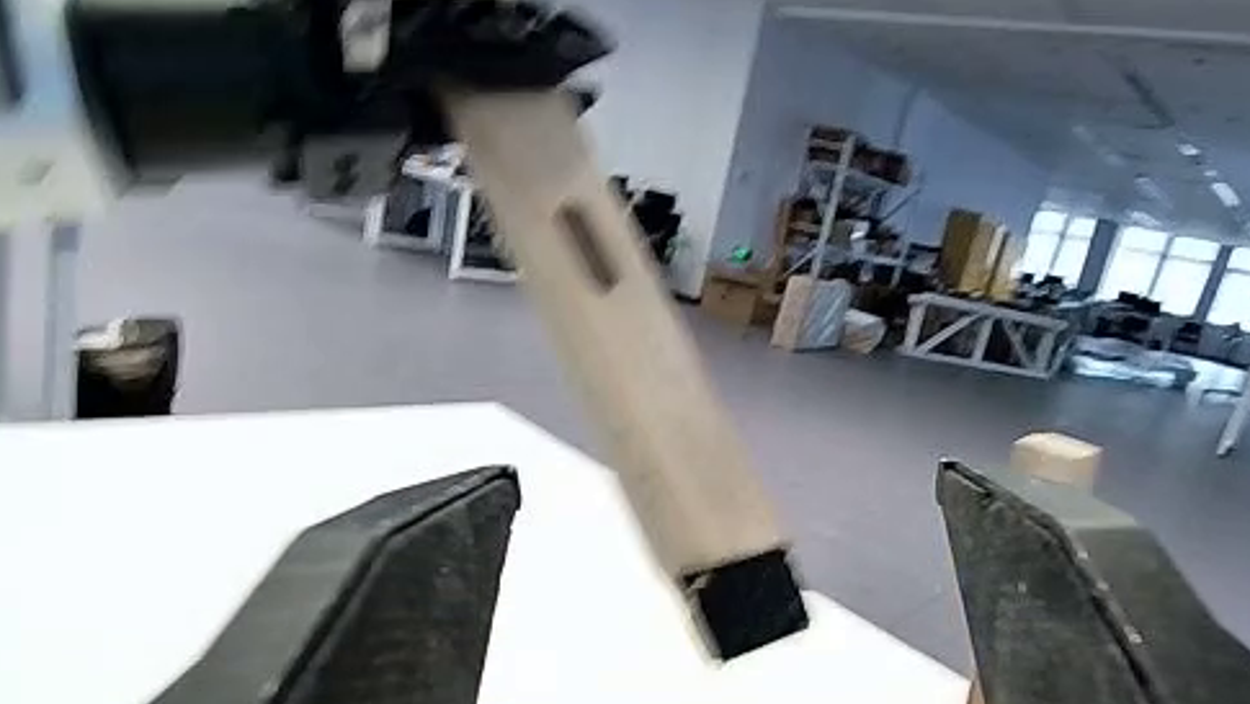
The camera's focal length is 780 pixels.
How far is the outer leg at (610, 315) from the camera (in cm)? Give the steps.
Actual size ~ 16.9 cm
Edges: (504, 93), (767, 642)
Size in the image = sqrt((767 - 504)**2 + (642 - 93)**2) = 609 px
Depth = focal length * actual size / size in the image = 780 * 16.9 / 609 = 21.6 cm
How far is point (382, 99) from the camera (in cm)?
21.5
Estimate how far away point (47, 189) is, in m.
0.204
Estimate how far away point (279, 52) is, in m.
0.209
